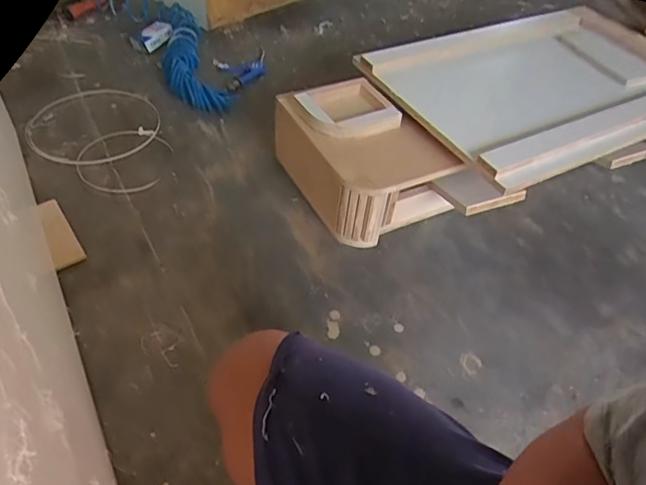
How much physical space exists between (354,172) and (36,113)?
0.891 m

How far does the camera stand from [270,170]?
1200 mm

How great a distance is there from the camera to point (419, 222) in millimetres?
1088

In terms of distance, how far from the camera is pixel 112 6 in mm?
1664

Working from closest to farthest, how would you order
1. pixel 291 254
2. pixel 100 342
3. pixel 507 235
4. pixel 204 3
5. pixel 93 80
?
1. pixel 100 342
2. pixel 291 254
3. pixel 507 235
4. pixel 93 80
5. pixel 204 3

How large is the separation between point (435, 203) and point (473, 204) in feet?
0.273

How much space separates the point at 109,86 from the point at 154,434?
1.025 m

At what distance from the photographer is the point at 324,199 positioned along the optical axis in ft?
3.484

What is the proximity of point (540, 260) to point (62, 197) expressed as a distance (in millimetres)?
1006

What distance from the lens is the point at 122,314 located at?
91.0 cm

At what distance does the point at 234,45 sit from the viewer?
165.9cm

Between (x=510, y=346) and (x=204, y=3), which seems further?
(x=204, y=3)

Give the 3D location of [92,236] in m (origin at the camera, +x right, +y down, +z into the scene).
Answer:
(-0.457, -0.011, 1.020)

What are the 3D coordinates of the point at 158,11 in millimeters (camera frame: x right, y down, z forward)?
(-546, -768, 1711)

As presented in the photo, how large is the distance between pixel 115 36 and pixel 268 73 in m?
0.492

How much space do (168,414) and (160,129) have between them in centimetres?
74.4

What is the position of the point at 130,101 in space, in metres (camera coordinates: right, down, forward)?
(-0.513, -0.375, 1.372)

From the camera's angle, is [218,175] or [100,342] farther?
[218,175]

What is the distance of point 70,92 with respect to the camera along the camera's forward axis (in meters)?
1.423

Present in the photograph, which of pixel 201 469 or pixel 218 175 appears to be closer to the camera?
pixel 201 469

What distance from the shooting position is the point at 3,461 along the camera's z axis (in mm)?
273

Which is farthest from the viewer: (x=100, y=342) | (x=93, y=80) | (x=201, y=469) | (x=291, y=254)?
(x=93, y=80)

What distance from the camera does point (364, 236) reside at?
41.29 inches
